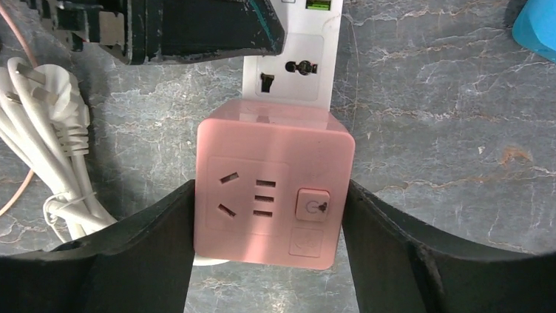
Q: If this photo were rotated 180 degrees, would the blue plug at [551, 27] end up right of centre?
[A] yes
[B] no
A: B
Q: Listing them left to right as the camera sees them, which should I name first, the blue plug at [551, 27] or the white socket strip?
[A] the white socket strip
[B] the blue plug
A: A
Q: Suppose the pink plug at [276, 148] and the white socket strip were shifted, keeping their distances from the camera, so it looked straight through both. Which would be in front, the pink plug at [276, 148] or the white socket strip?
[A] the white socket strip
[B] the pink plug
A: B
Q: Under the convention that brightness falls off with distance from the lens in a depth image, which object shows up more dimly, the white socket strip or the pink plug at [276, 148]?
[A] the pink plug
[B] the white socket strip
A: B
